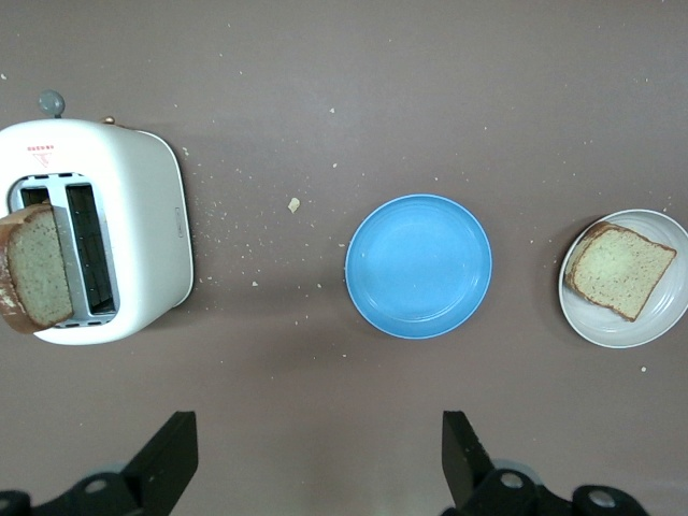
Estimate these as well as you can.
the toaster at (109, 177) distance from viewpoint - 39.3cm
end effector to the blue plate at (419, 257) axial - 41.9cm
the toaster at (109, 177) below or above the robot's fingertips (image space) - Above
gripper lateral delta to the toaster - Left by 21.7cm
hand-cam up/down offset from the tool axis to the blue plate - Up by 3.3cm
